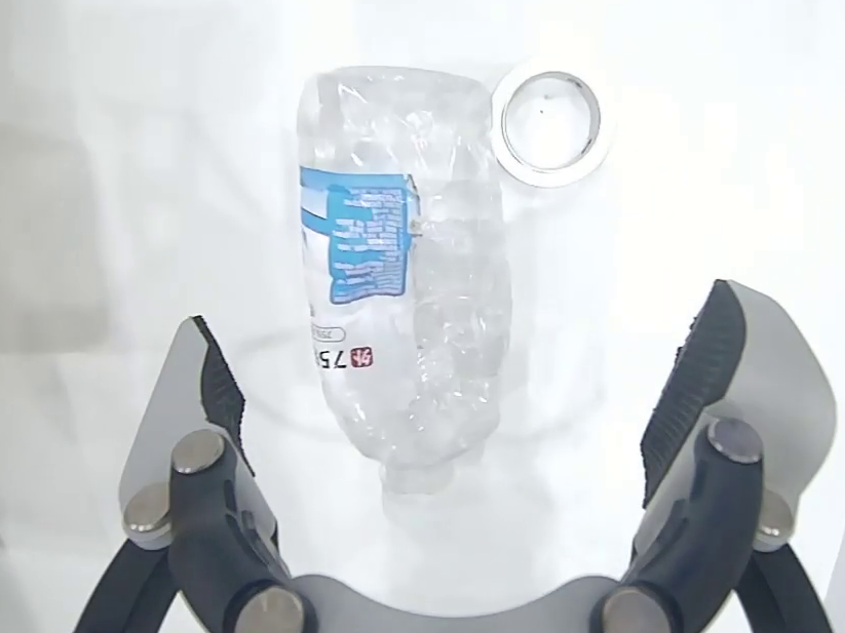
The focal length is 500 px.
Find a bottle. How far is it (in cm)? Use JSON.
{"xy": [406, 265], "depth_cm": 17.2}
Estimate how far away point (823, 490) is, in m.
0.243
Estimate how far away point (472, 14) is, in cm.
19.5
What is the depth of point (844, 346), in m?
0.225
